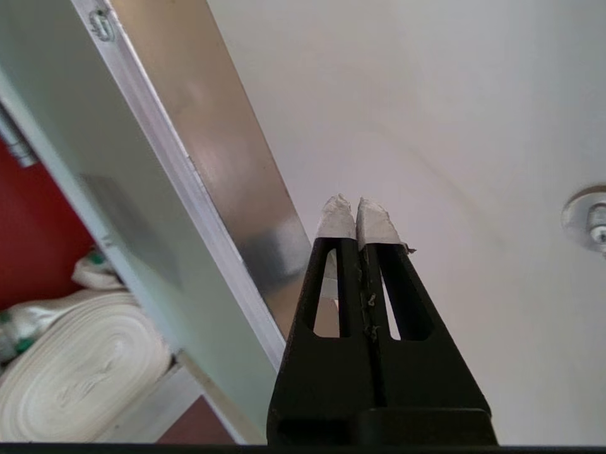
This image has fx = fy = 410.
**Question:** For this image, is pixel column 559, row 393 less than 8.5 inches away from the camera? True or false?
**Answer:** false

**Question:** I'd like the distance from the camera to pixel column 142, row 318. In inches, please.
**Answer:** 27.8 inches

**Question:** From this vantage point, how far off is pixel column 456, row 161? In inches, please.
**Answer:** 13.8 inches

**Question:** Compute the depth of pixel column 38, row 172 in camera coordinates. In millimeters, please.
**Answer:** 719 millimeters

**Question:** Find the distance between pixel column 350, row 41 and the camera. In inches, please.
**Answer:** 14.0 inches

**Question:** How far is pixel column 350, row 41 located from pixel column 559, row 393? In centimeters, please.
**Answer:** 40.1 centimeters

